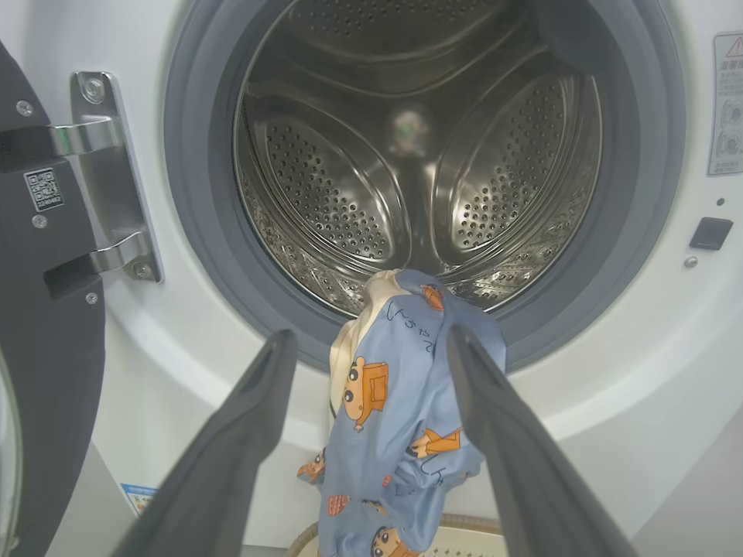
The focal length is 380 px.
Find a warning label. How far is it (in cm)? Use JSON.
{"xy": [734, 101], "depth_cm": 21.8}
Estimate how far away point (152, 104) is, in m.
0.24
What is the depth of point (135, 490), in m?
0.44
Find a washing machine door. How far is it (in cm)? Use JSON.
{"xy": [50, 363], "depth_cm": 22.5}
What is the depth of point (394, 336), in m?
0.31
